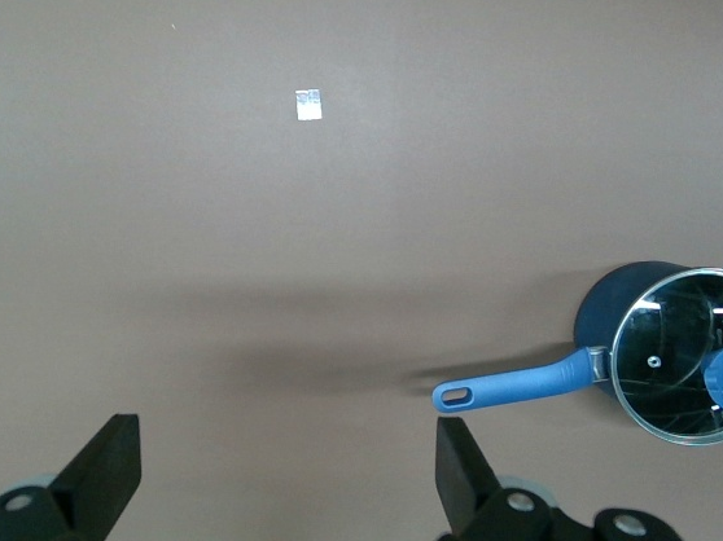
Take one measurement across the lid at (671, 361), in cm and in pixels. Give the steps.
Physical size ≈ 15.6 cm
Endpoints: (671, 276), (671, 440)
Size in pixels = 440 − 276 = 164 px
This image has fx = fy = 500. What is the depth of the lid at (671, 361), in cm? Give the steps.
Distance from the camera = focal length × physical size / size in pixels = 500 × 15.6 / 164 = 47.6 cm
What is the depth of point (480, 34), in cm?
51.9
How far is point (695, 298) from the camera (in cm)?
47.6
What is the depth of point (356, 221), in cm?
53.7
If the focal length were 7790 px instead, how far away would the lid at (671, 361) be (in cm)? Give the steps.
Distance from the camera = focal length × physical size / size in pixels = 7790 × 15.6 / 164 = 741.0 cm
